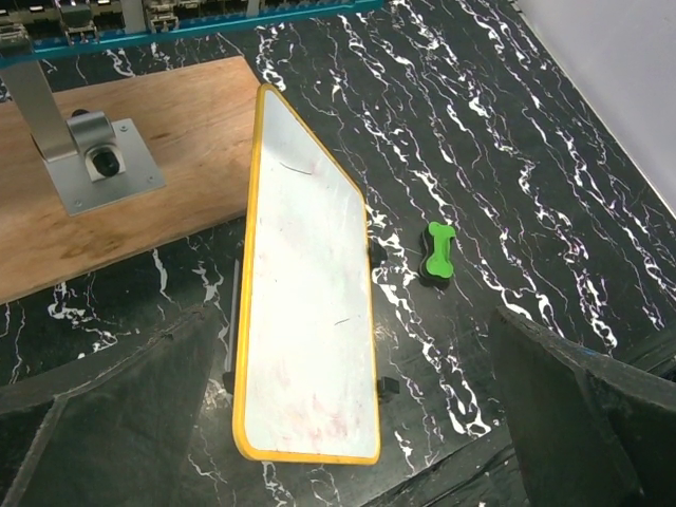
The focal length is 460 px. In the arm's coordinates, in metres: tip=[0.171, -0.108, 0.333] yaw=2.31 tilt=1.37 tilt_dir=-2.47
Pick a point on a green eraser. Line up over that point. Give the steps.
Green eraser: at (438, 232)
Where the gripper would land: (276, 403)
Gap right in the picture ~ 0.198 m
Gap up in the picture ~ 0.232 m
Picture right, in the arm's axes = (cos(yaw), sin(yaw)) = (cos(2.31), sin(2.31)) = (-0.674, 0.739)
Picture up, in the arm's axes = (-sin(yaw), cos(yaw)) = (-0.739, -0.674)
Move = gap right * picture right + gap up * picture up = 0.198 * (-0.674, 0.739) + 0.232 * (-0.739, -0.674) = (-0.305, -0.010) m
New position = tip + move = (0.171, -0.108) + (-0.305, -0.010) = (-0.134, -0.118) m
Distance to move = sqrt((-0.305)**2 + (-0.010)**2) = 0.305 m
Lined up already (within 0.02 m)? 0.305 >= 0.02, so no
